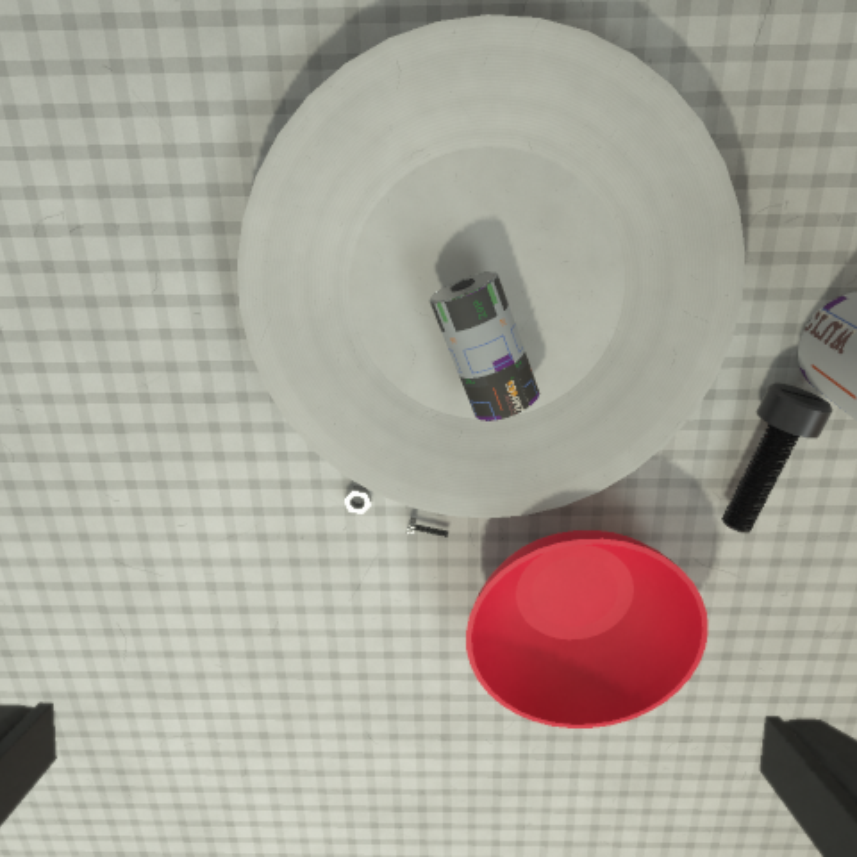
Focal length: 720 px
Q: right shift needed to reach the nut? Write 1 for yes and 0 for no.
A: 0
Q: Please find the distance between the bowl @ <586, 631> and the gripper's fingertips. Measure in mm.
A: 330 millimetres
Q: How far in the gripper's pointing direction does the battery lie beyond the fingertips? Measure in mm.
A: 215 millimetres
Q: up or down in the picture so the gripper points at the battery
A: up
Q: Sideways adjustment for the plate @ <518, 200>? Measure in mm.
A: right 45 millimetres
